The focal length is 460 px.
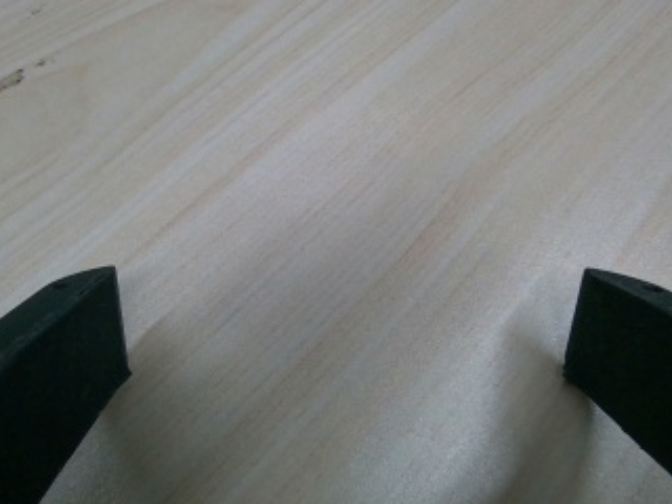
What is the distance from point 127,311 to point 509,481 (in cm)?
8.6

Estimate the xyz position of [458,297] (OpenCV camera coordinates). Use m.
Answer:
(0.028, 0.010, 0.105)

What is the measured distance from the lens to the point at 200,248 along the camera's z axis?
0.107 m

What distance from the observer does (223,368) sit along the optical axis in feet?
0.310

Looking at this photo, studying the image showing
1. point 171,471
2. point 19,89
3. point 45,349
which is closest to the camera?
point 45,349

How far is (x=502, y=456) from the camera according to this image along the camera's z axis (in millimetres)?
91

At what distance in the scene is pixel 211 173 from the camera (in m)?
0.116

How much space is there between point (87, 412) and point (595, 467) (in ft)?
0.307

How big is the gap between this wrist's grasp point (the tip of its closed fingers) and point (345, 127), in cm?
4.3

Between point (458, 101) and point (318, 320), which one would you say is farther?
point (458, 101)

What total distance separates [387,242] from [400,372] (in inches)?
1.22

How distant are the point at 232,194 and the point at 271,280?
0.026 metres

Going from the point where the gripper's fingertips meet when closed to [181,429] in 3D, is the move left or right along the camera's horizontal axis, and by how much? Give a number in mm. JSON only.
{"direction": "left", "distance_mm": 33}

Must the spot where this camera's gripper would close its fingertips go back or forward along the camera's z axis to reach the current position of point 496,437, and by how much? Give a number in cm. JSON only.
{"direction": "back", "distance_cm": 2.1}

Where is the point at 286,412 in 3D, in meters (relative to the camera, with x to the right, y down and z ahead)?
(-0.010, 0.033, 0.091)

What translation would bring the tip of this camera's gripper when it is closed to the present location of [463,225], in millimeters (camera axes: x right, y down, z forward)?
(29, -13, 1)

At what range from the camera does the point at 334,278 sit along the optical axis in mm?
106

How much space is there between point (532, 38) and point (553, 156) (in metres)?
0.047

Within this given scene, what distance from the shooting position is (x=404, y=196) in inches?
4.60

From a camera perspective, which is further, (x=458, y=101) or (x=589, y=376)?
(x=458, y=101)

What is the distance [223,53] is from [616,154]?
0.378ft

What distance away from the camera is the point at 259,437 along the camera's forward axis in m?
0.089

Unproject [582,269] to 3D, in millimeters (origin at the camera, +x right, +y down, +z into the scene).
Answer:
(58, 4, 111)

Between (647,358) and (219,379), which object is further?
(219,379)

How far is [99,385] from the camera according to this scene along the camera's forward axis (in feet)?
0.238

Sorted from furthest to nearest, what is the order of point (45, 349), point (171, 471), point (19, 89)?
point (19, 89) → point (171, 471) → point (45, 349)

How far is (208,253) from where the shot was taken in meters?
0.106
